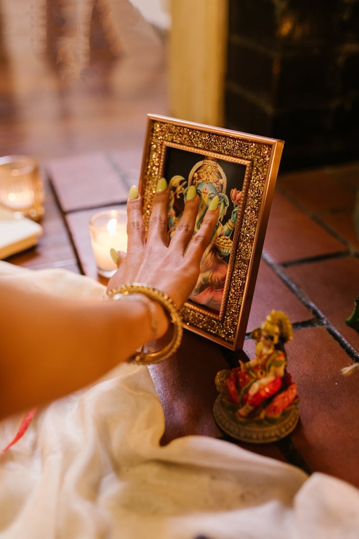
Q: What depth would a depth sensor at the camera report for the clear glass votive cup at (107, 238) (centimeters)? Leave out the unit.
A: 92.1
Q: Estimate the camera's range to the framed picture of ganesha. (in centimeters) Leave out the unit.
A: 74.7
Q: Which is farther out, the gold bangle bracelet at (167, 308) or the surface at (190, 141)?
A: surface at (190, 141)
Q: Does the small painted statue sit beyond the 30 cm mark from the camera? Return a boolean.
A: True
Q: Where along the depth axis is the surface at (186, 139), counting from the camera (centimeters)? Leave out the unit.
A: 77.6
